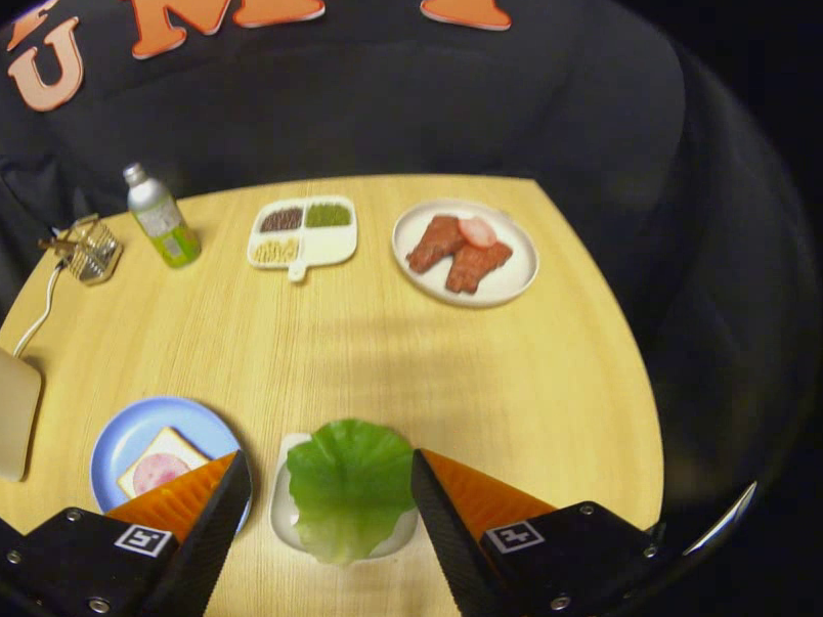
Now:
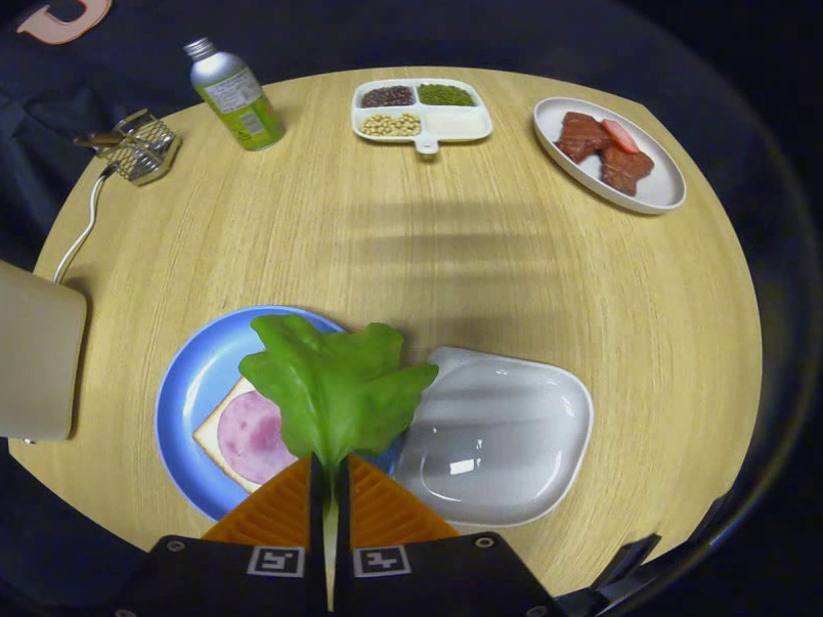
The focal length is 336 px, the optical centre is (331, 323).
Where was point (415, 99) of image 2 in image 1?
[301, 222]
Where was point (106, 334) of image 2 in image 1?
[56, 406]
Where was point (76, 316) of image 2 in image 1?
[33, 388]
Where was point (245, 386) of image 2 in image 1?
[154, 449]
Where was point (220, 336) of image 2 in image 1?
[137, 415]
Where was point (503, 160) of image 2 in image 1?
[360, 276]
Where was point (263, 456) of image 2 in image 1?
hidden
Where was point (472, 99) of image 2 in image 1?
[348, 217]
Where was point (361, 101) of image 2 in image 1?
[260, 226]
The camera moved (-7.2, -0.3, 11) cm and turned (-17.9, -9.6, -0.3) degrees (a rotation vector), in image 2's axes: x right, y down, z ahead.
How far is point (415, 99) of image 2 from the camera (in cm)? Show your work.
In image 1: (301, 222)
Lens distortion: too large to triangulate
Depth by eye ≈ 33.2 cm
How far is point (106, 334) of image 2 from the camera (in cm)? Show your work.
In image 1: (56, 406)
Lens distortion: too large to triangulate
Depth by eye ≈ 36.6 cm
